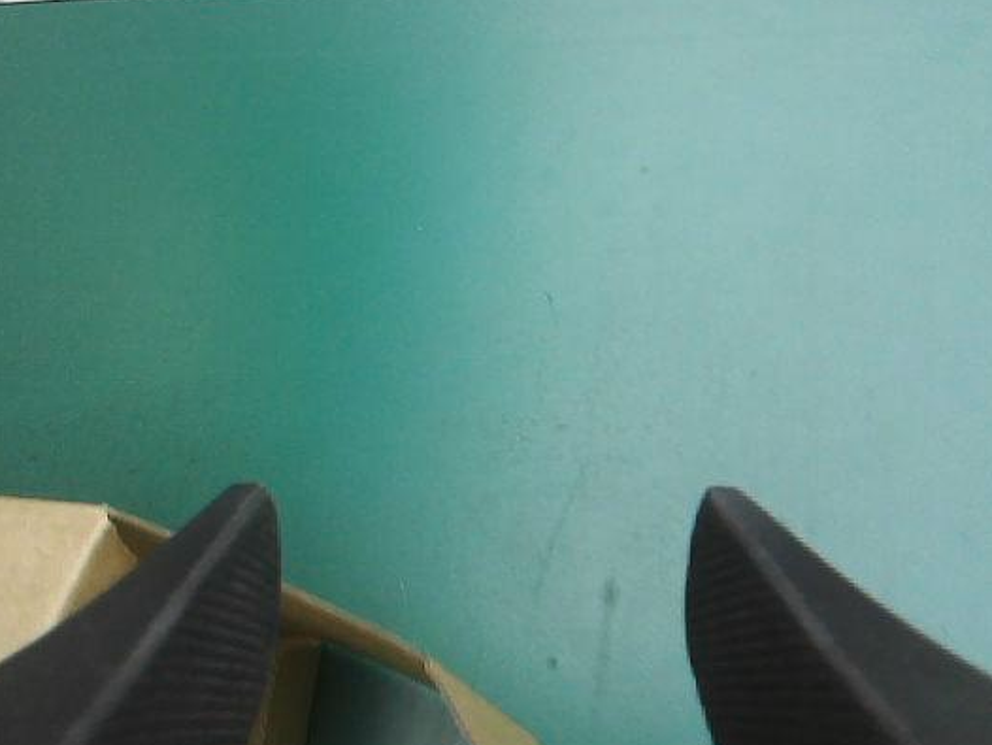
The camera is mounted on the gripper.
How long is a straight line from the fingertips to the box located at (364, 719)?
0.327 metres.

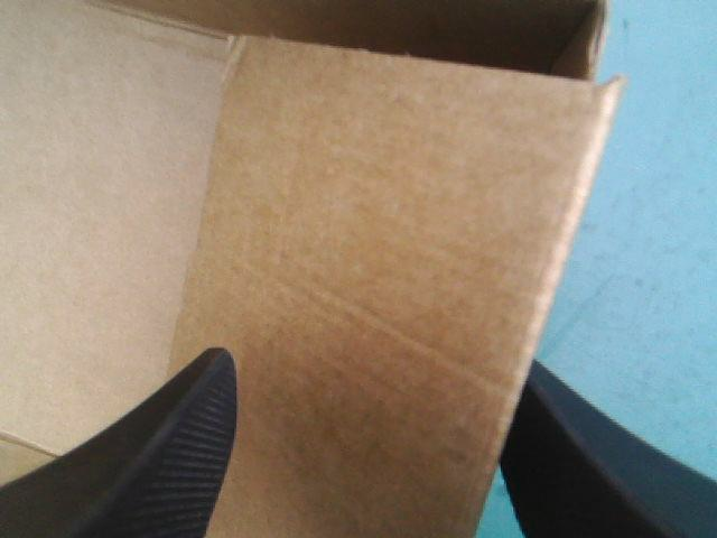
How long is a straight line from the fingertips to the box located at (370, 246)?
0.032 metres.

